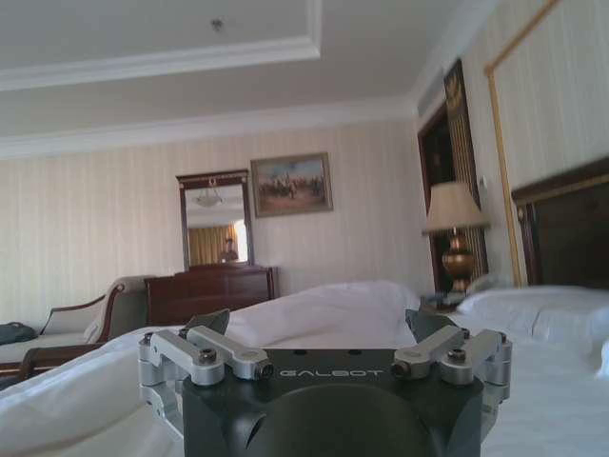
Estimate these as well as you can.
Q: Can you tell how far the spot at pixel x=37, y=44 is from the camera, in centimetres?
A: About 262.4 centimetres from the camera.
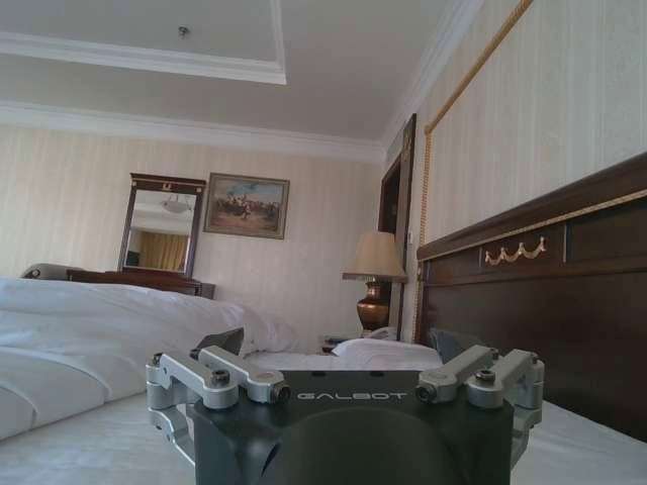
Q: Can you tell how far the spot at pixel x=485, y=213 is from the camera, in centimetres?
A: About 154.0 centimetres from the camera.
